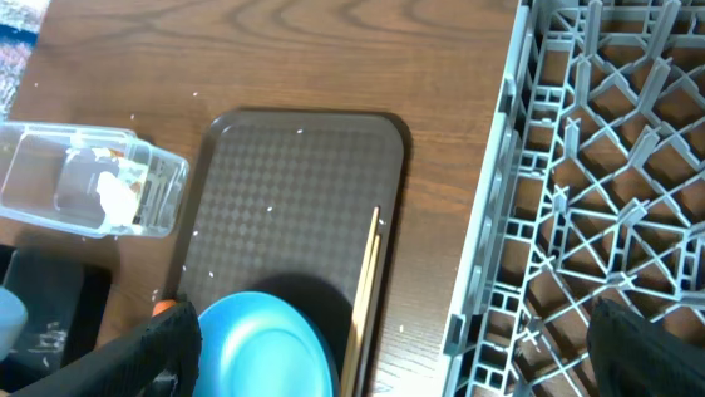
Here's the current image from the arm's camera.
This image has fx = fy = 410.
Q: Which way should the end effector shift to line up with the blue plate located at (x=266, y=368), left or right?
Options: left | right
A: left
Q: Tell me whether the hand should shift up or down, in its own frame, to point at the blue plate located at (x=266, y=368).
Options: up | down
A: down
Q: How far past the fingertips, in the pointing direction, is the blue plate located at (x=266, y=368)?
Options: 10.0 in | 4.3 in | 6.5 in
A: 10.0 in
